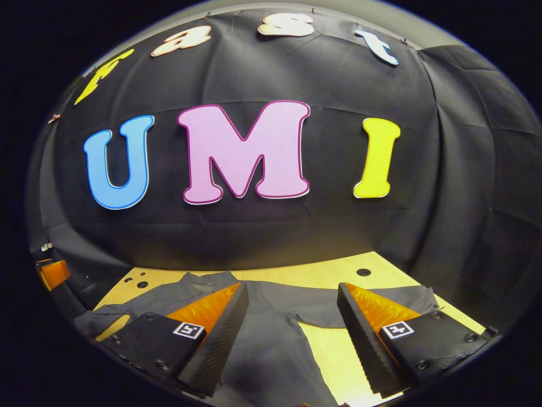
In this image, the depth of the spot at pixel (x=318, y=141) is roughly 20.2 in.
Relative to the camera, the spot at pixel (x=245, y=210) sits at a depth of 22.0 in.
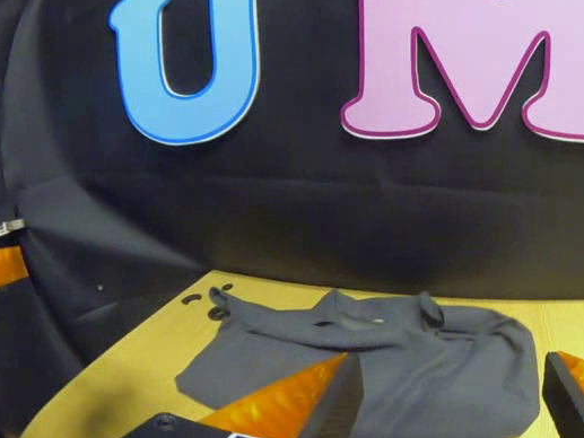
In this image, the depth of the spot at pixel (x=376, y=300) is roughly 22.9 in.
Relative to the camera, the spot at pixel (x=306, y=53) sits at a depth of 15.6 in.
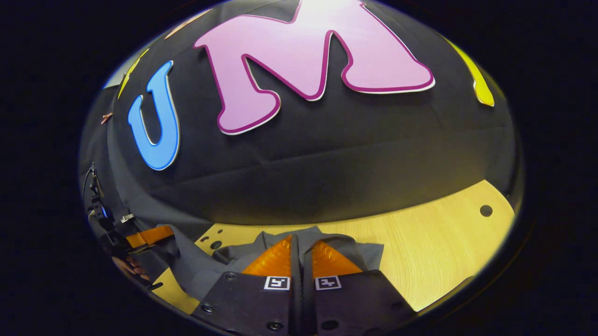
In this image, the depth of the spot at pixel (x=208, y=169) is roughly 11.6 in.
Relative to the camera, the spot at pixel (x=238, y=75) sits at a depth of 6.7 in.
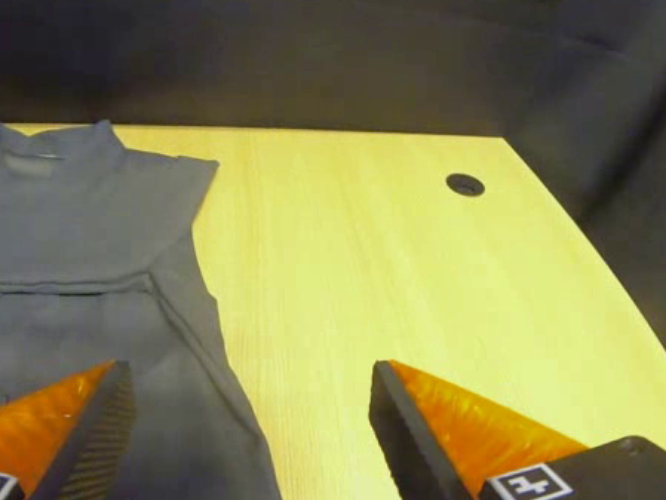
In this image, the depth of the spot at pixel (x=196, y=484) is roughly 11.2 in.
Relative to the camera, the spot at pixel (x=86, y=218) sits at a depth of 17.6 in.
